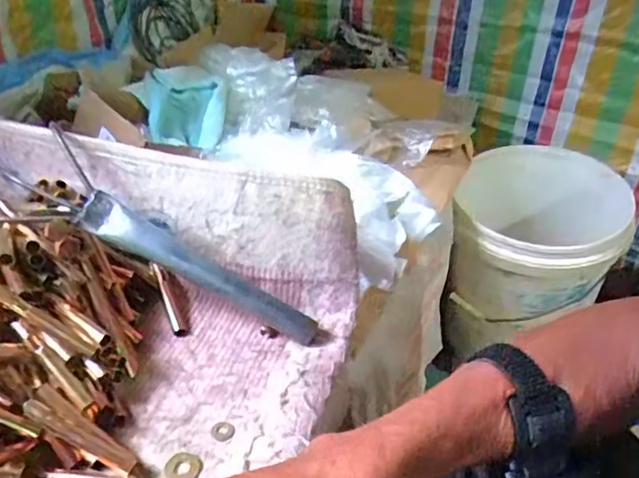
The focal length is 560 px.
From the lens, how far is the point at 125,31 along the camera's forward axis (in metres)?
1.026

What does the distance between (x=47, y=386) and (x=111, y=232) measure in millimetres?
132

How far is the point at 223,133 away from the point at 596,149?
768mm

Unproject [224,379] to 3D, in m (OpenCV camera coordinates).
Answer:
(-0.078, 0.116, 0.457)

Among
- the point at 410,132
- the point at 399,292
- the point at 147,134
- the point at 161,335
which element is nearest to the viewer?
the point at 161,335

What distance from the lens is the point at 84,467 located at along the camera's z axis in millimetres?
389

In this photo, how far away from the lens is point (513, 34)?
3.948 ft

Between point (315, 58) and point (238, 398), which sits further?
point (315, 58)

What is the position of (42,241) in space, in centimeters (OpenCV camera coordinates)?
(-22.7, 0.3, 46.4)

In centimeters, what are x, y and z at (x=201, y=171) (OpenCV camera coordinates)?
(-10.5, -6.0, 50.0)

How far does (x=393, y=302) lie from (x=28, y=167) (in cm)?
41.1

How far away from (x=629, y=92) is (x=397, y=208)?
2.275 feet

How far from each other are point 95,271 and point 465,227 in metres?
0.658

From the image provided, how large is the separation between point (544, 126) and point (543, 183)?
15.7 cm

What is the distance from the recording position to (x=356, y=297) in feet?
1.681

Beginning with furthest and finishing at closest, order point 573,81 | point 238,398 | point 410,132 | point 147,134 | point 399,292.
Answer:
point 573,81 > point 410,132 > point 147,134 > point 399,292 > point 238,398

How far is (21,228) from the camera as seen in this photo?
18.41 inches

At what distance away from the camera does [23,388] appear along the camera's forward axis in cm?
39.8

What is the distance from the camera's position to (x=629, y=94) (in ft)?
3.556

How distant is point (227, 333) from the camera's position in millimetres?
503

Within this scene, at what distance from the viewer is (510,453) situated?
1.005ft

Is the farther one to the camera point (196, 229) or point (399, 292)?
point (399, 292)

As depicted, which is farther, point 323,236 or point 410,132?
point 410,132
